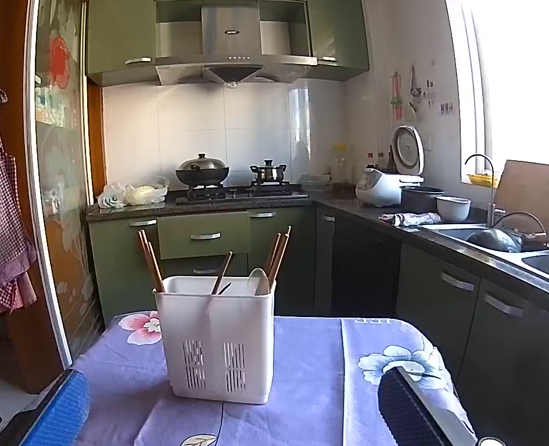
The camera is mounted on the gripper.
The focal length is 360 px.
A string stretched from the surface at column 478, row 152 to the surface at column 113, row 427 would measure 180.7cm.
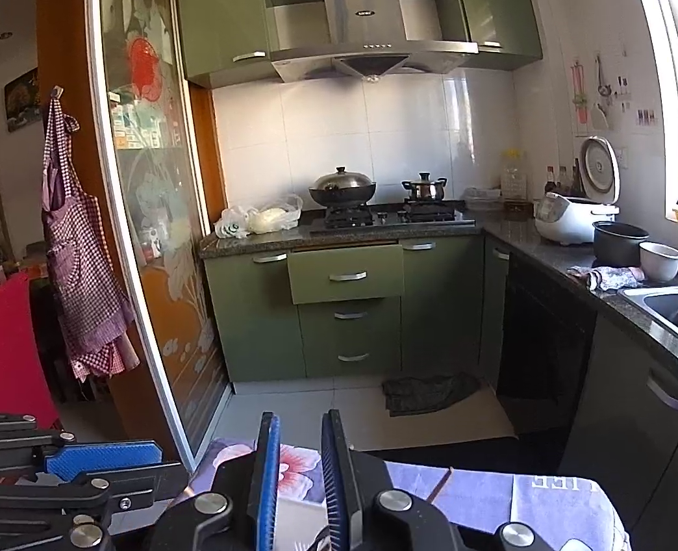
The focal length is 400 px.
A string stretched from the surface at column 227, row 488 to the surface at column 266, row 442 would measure 1.8cm.
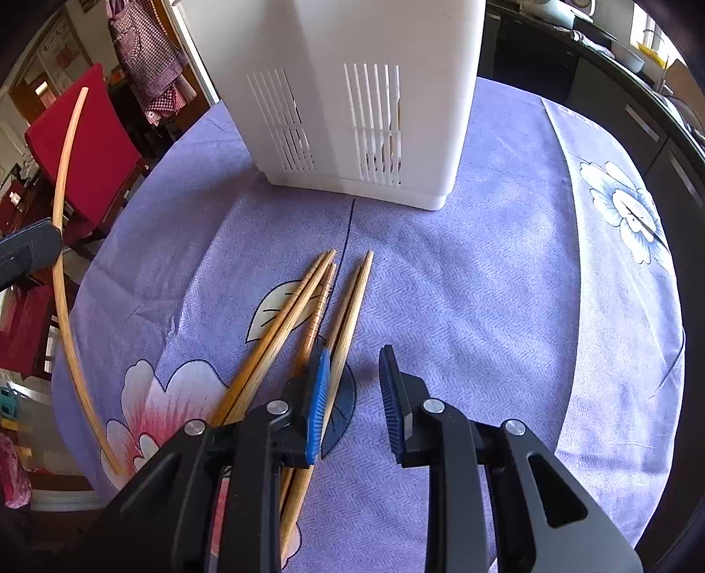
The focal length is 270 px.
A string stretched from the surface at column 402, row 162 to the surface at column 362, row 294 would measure 7.3cm.
